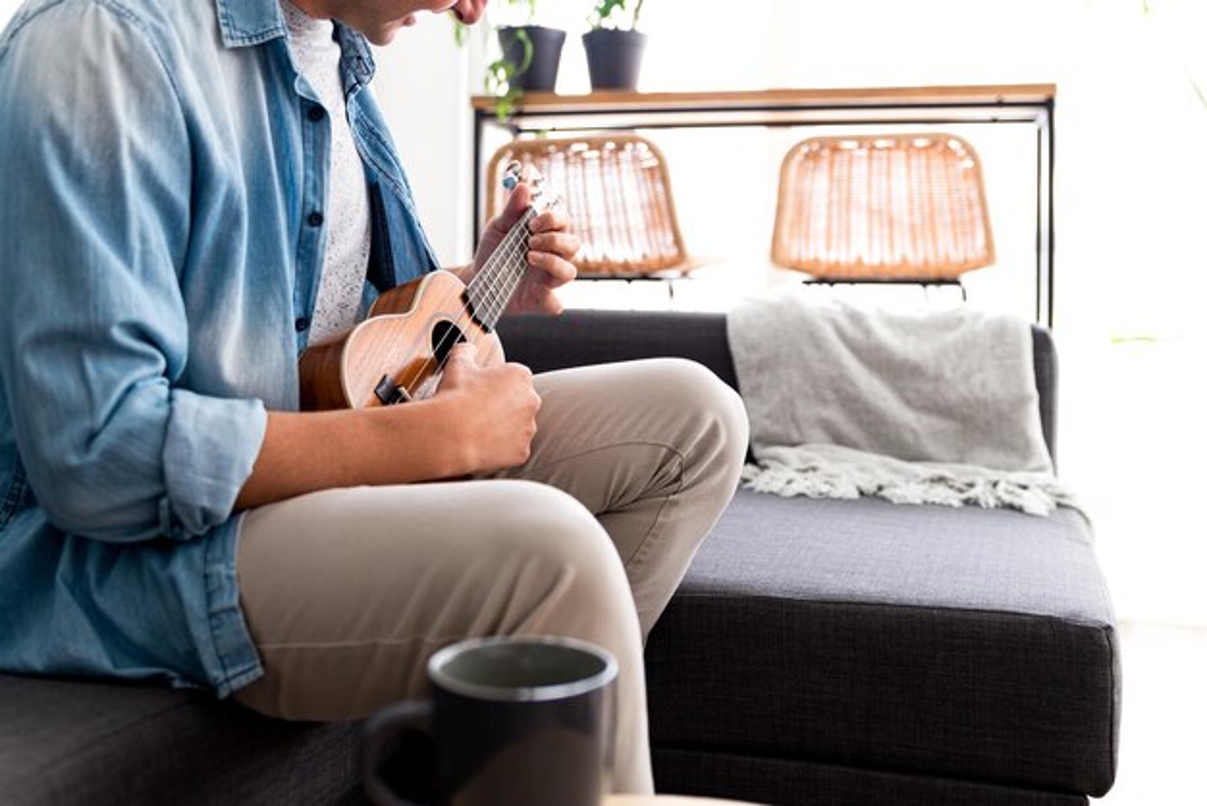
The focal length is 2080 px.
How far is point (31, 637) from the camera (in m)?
2.146
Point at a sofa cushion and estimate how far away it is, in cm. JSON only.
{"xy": [893, 644], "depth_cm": 260.3}
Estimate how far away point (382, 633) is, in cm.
207.7
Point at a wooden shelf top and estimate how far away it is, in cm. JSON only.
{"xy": [785, 97], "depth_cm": 471.1}
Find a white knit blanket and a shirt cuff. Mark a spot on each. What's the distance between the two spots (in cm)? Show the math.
White knit blanket: pixel (891, 403), depth ≈ 355.7 cm
Shirt cuff: pixel (207, 459), depth ≈ 205.2 cm
Difference in the image plane ≈ 88.7 cm
Depth difference = 355.7 − 205.2 = 150.5 cm
Straight-line distance = √(difference in the image plane² + depth difference²) = √(88.7² + 150.5²) = 174.7 cm
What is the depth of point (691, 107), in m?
4.820
